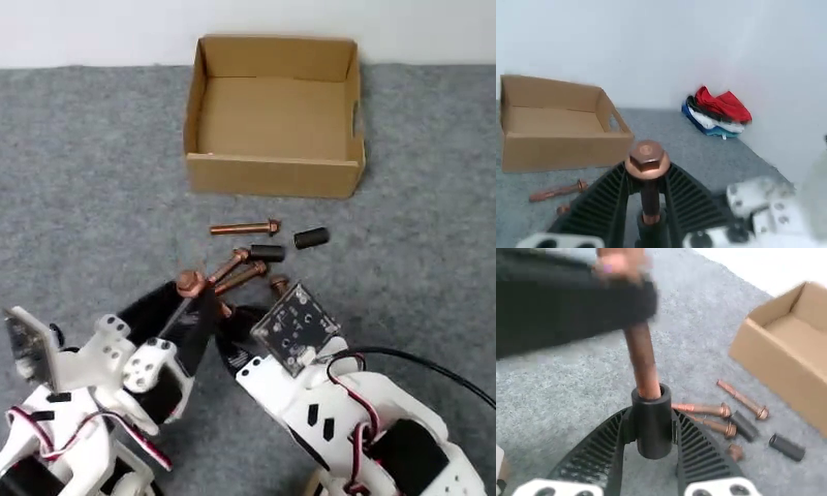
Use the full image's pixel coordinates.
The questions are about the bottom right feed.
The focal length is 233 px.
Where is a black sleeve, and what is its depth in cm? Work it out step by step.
Location: (652, 423)
Opposite edges: (634, 423), (672, 421)
Size in pixels = sqrt((672 - 634)^2 + (423 - 421)^2) = 38 px
Physical size: about 2.0 cm
Distance from the camera = focal length * physical size / size in pixels = 233 * 2.0 / 38 = 12.3 cm
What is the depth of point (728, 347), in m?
0.366
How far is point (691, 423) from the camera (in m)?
0.113
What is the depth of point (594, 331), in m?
0.098
